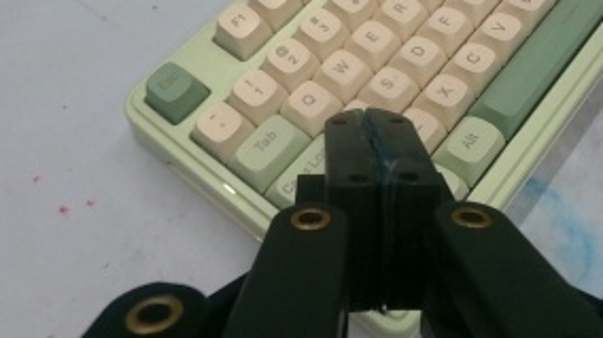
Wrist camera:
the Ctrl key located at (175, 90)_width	20 millimeters.
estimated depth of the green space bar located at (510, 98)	166 millimeters.
